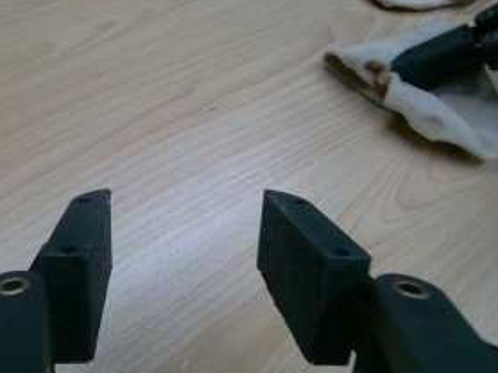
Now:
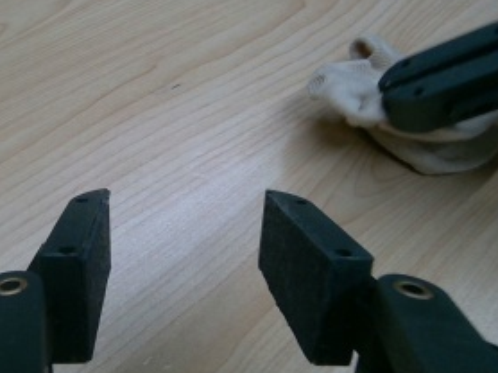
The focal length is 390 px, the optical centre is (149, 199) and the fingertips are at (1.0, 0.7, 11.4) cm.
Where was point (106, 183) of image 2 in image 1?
[147, 196]
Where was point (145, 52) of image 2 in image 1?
[183, 76]
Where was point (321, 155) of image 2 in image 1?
[349, 181]
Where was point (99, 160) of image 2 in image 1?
[140, 175]
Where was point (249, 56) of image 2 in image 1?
[281, 85]
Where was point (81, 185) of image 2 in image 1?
[123, 197]
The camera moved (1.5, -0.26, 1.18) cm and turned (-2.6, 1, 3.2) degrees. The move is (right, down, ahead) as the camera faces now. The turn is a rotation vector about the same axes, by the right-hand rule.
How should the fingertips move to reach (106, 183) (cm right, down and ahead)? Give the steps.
In image 1: (147, 196)
Lens distortion: small
With the camera's turn undone = (147, 196) rotated by (2.6, -1, -3.2) degrees = (140, 179)
Shift in x = 140 - 106 = 34 px
Pixels from centre = 140 - 149 = -9 px
Depth = (focal length * move right - pixels from centre * move ahead) / shift = (390 * 1.5 - (-9) * 1.18) / 34 = (585 - (-10.62)) / 34 = 595.62 / 34 = 17.5 cm
Right of the camera = (x - centre x) * depth / focal length = (106 - 149) * 17.5 / 390 = -1.9 cm
Down from the camera = (y - centre y) * depth / focal length = (183 - 199) * 17.5 / 390 = -0.7 cm
From the fingertips = (right, down, depth) - fingertips = (-1.9, -0.7, 17.5) - (1.0, 0.7, 11.4) = (-2.9, -1.4, 6.1) cm
Between the fingers? no
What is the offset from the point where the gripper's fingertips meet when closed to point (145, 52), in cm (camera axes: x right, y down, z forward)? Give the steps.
In image 1: (183, 76)
Lens distortion: small
With the camera's turn undone = (183, 76) rotated by (2.6, -1, -3.2) degrees = (169, 55)
Shift in x = 169 - 145 = 24 px
Pixels from centre = 169 - 149 = 20 px
Depth = (focal length * move right - pixels from centre * move ahead) / shift = (390 * 1.5 - 20 * 1.18) / 24 = (585 - 23.6) / 24 = 561.4 / 24 = 23.4 cm
Right of the camera = (x - centre x) * depth / focal length = (145 - 149) * 23.4 / 390 = -0.2 cm
Down from the camera = (y - centre y) * depth / focal length = (52 - 199) * 23.4 / 390 = -8.8 cm
From the fingertips = (right, down, depth) - fingertips = (-0.2, -8.8, 23.4) - (1.0, 0.7, 11.4) = (-1.2, -9.5, 12.0) cm
Between the fingers? no
